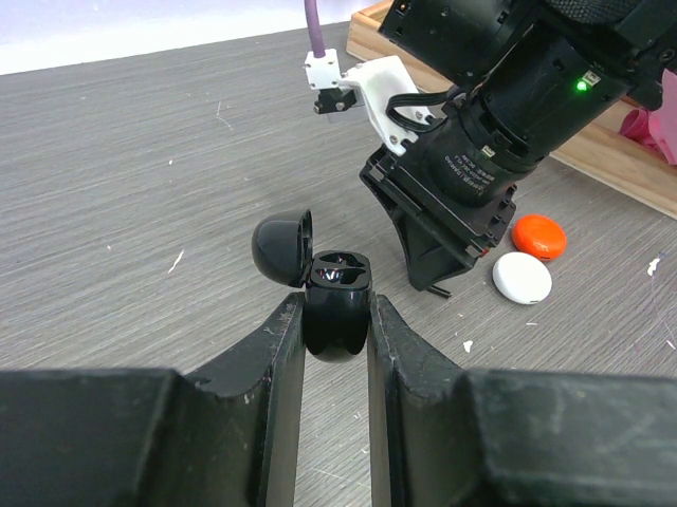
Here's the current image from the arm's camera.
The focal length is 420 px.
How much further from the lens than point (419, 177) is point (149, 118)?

18.2 centimetres

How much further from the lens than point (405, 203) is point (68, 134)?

13.1 centimetres

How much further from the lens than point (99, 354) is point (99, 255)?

4.8 centimetres

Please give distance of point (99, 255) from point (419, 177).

25.3 centimetres

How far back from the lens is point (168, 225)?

35.4 centimetres

